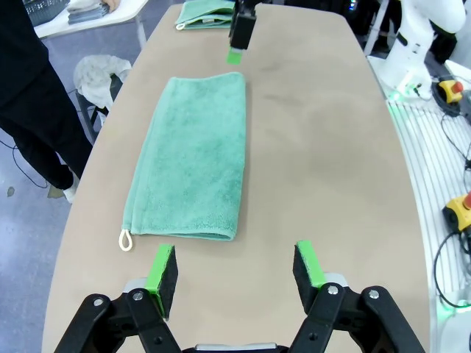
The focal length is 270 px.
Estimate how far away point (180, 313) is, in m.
0.321
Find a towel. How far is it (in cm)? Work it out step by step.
Location: (195, 162)
Endpoints: (139, 156), (245, 168)
Span in the image = √((245 − 139)² + (168 − 156)²) = 107 px
True span ≈ 18.3 cm
Distance = focal length × true span / span in the image = 270 × 18.3 / 107 = 46.2 cm
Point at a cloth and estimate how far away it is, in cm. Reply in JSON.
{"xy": [99, 73], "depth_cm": 120.1}
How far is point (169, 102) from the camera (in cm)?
50.7
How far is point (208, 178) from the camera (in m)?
0.419
